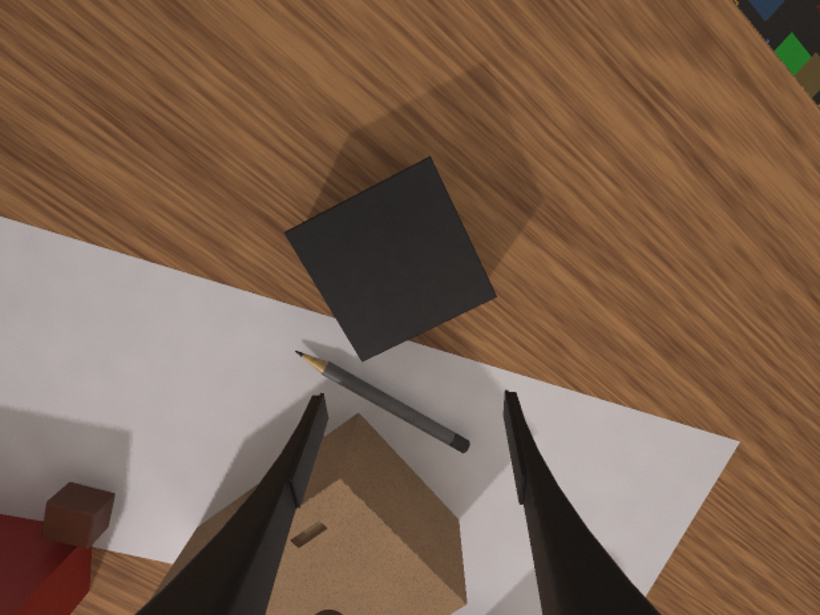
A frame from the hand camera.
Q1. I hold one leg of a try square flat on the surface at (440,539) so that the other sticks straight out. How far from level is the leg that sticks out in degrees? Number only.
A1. 0

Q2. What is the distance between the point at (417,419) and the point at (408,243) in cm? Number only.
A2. 13.9

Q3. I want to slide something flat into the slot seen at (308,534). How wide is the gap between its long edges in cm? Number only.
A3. 0.8

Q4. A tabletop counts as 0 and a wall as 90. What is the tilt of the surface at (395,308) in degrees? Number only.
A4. 0

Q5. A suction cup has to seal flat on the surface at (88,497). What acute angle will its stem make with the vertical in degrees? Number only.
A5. 90

